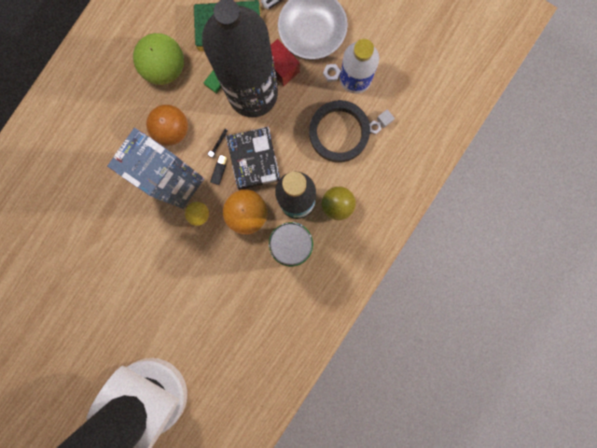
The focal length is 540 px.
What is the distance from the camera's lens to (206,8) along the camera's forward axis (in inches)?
35.98

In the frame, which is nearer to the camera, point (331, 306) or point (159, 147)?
point (159, 147)

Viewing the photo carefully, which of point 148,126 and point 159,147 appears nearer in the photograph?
point 159,147

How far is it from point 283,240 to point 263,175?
0.168 metres

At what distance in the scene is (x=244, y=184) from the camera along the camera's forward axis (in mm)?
895

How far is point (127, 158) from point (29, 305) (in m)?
0.376

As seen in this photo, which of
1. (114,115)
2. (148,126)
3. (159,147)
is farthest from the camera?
(114,115)

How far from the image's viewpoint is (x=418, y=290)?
1.817 metres

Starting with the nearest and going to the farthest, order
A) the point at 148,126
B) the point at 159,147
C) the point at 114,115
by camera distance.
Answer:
the point at 159,147, the point at 148,126, the point at 114,115

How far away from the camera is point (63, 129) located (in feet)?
3.063

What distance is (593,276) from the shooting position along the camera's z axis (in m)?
1.813

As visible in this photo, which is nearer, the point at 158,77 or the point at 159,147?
the point at 159,147

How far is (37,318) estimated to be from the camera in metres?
0.914

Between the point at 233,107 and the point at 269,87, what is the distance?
11.0 cm

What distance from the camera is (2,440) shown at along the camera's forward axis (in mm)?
903

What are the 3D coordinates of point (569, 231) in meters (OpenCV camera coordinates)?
(0.907, 0.023, 1.823)

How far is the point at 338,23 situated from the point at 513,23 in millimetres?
302

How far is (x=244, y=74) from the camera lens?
0.713 meters

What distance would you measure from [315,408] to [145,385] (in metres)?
1.101

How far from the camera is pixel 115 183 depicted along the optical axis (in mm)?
927

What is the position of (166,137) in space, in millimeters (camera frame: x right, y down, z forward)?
(-215, -140, 877)

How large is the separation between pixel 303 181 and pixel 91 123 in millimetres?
455

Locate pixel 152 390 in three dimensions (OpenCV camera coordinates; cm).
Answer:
(-21.7, 24.7, 79.8)
